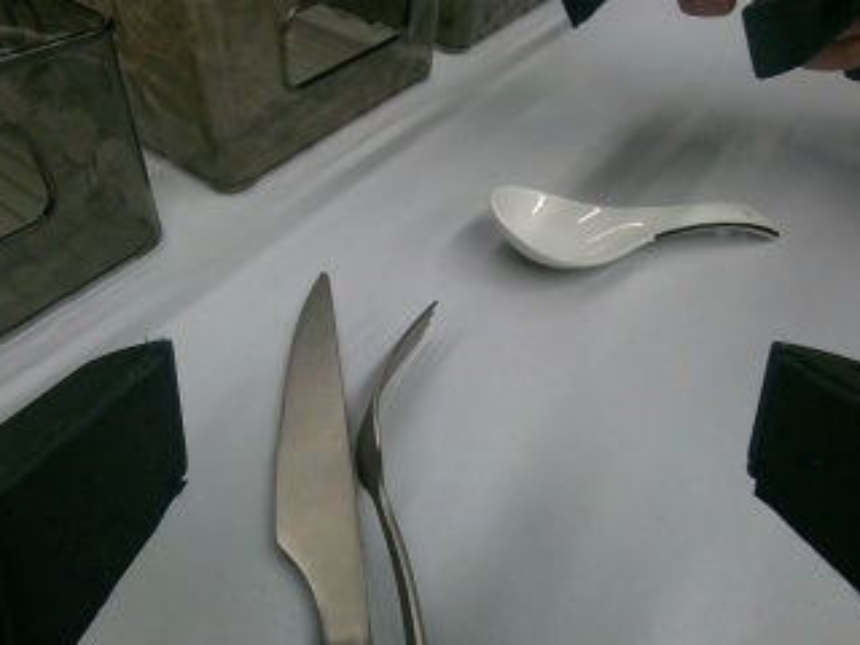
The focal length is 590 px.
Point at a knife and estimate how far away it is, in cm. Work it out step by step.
Location: (315, 506)
Edges: (277, 466), (350, 458)
Size in pixels = √((350 − 277)² + (466 − 458)²) = 73 px
True size ≈ 2.0 cm
Depth = focal length × true size / size in pixels = 590 × 2.0 / 73 = 16.2 cm
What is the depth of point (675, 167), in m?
0.281
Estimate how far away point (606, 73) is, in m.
0.341
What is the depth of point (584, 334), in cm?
20.4
